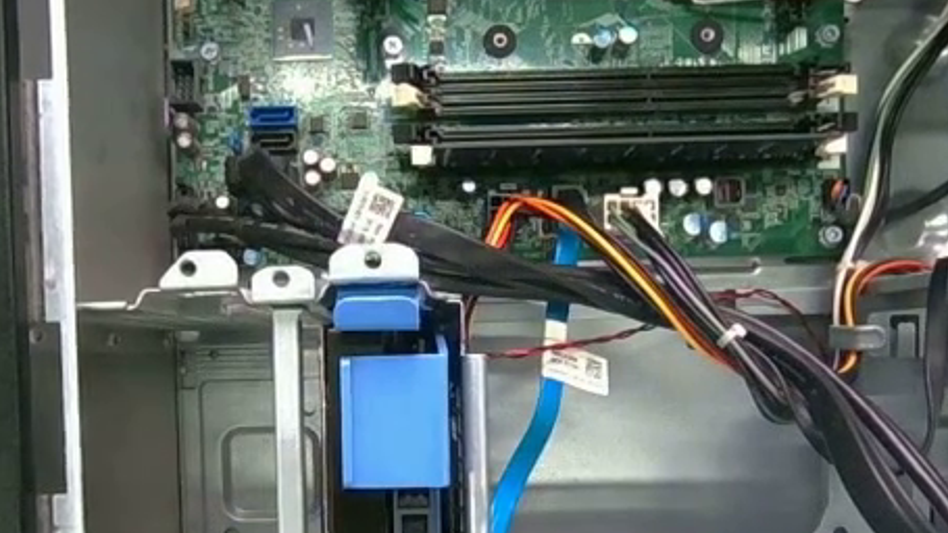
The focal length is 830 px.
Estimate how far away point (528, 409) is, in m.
0.322
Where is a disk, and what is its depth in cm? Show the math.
Location: (394, 423)
Edge pixels: (393, 354), (397, 489)
Apparent size = √((397 - 393)² + (489 - 354)²) = 135 px
Actual size ≈ 2.7 cm
Depth = focal length × actual size / apparent size = 830 × 2.7 / 135 = 16.6 cm
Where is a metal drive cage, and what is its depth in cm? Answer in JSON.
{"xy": [292, 511], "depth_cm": 16.6}
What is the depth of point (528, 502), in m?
0.324
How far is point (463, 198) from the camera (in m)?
0.298
